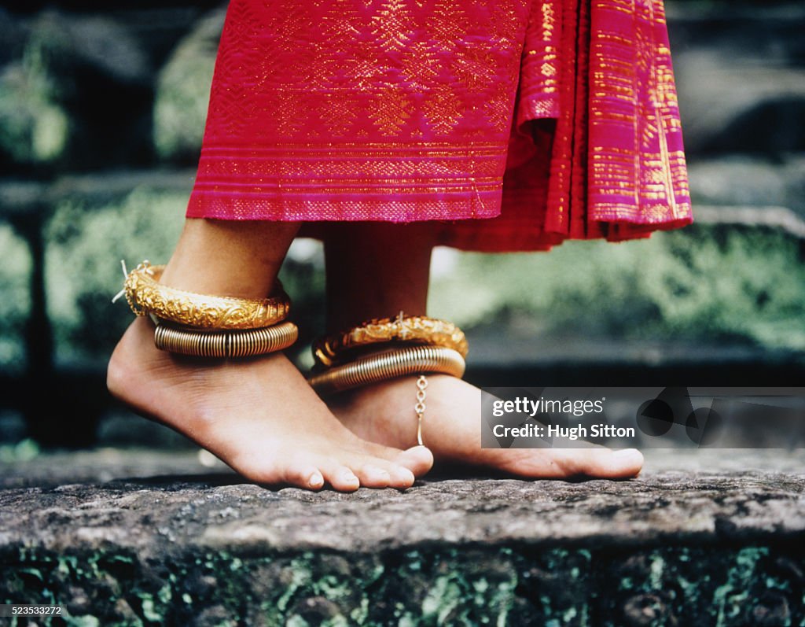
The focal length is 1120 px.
What would the thick gold bangle at column 200, row 304 measure tip to tip?
1. 4.3 inches
2. 2.5 inches
3. 0.8 inches
4. 1.4 inches
Answer:
1
